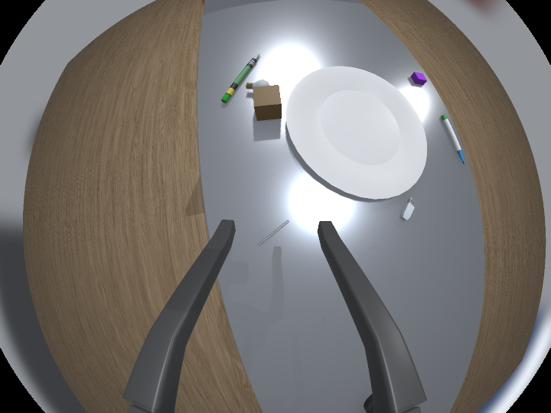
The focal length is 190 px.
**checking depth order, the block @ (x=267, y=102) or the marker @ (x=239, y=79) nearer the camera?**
Checking the block @ (x=267, y=102) against the marker @ (x=239, y=79), the one with less depth is the block.

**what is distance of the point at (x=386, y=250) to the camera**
The distance from the camera to the point at (x=386, y=250) is 24.9 cm.

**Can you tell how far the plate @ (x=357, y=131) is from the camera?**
The depth of the plate @ (x=357, y=131) is 26.9 cm.

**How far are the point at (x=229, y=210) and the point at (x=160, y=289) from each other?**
The point at (x=229, y=210) and the point at (x=160, y=289) sit about 110.8 cm from each other.

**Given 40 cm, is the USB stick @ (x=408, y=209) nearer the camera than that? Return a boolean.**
true

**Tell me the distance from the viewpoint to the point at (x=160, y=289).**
The distance between the lens and the point at (x=160, y=289) is 98.6 cm.

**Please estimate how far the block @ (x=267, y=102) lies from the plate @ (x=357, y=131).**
Measured point to point, the block @ (x=267, y=102) and the plate @ (x=357, y=131) are 14.5 cm apart.

